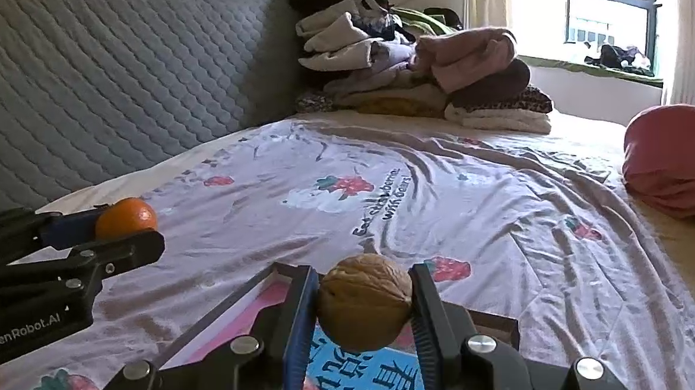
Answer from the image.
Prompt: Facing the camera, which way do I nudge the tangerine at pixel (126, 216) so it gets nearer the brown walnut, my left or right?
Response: left

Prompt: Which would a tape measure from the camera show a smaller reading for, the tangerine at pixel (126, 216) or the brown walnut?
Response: the brown walnut

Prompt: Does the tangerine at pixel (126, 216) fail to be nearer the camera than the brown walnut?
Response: yes

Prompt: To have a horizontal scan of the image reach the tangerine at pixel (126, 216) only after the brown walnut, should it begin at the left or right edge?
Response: right

